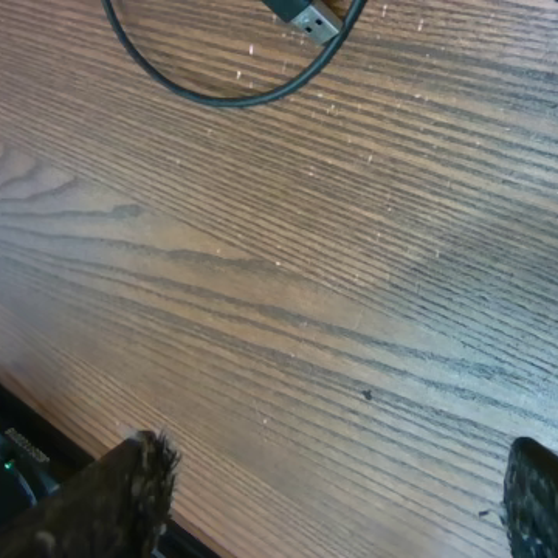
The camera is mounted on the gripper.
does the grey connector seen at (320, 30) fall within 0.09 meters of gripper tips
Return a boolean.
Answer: False
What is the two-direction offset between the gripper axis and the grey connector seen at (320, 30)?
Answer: 0.009 meters left; 0.076 meters up
